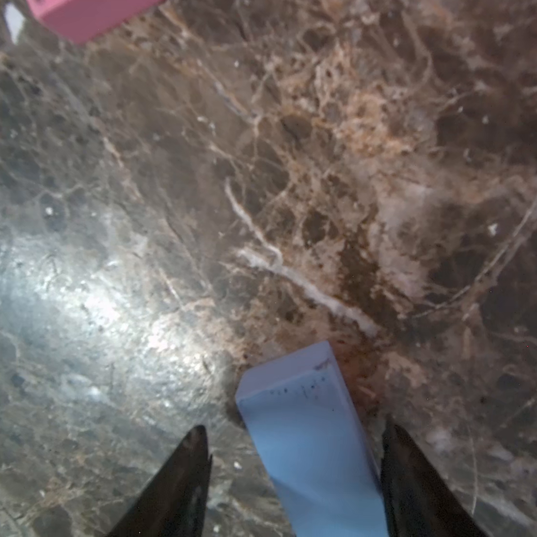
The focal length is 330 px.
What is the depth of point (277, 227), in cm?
9.4
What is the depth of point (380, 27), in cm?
8.3
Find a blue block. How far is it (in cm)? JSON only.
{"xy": [292, 394], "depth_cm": 8.8}
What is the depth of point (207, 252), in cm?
9.6
